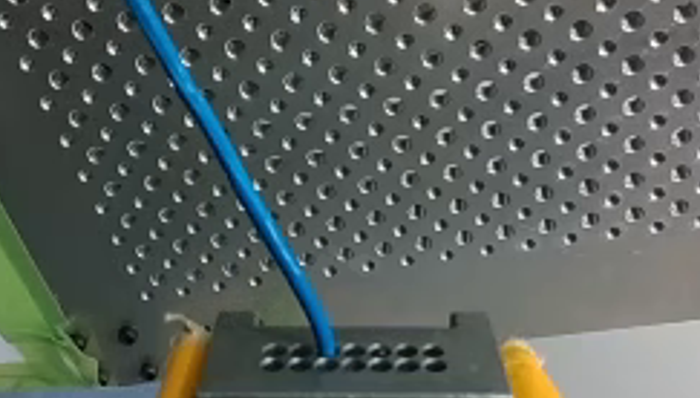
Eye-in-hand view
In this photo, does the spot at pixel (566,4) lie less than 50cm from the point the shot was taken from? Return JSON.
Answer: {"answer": true}
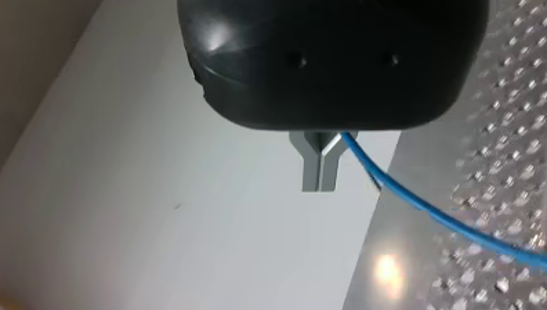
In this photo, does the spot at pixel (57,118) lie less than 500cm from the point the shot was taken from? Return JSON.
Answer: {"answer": true}
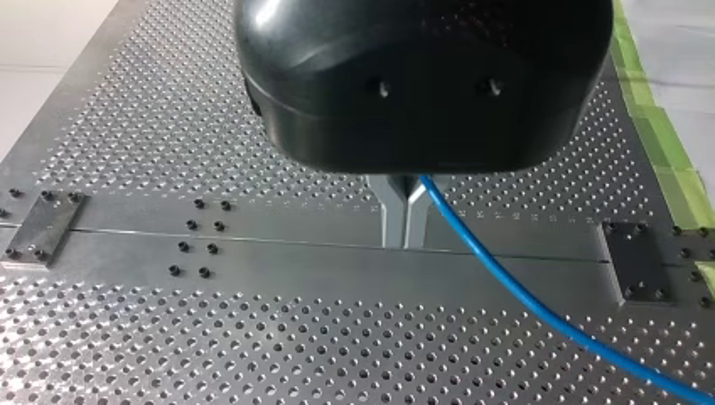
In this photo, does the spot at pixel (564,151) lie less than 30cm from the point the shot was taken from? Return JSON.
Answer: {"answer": false}
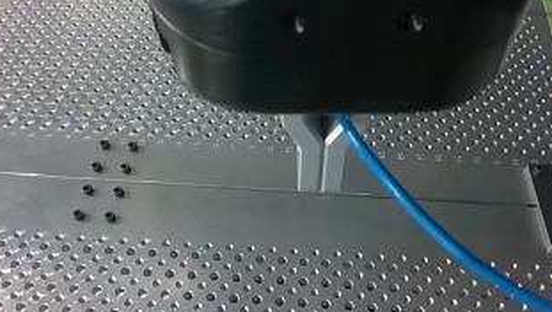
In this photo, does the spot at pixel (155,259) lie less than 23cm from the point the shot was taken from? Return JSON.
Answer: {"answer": false}
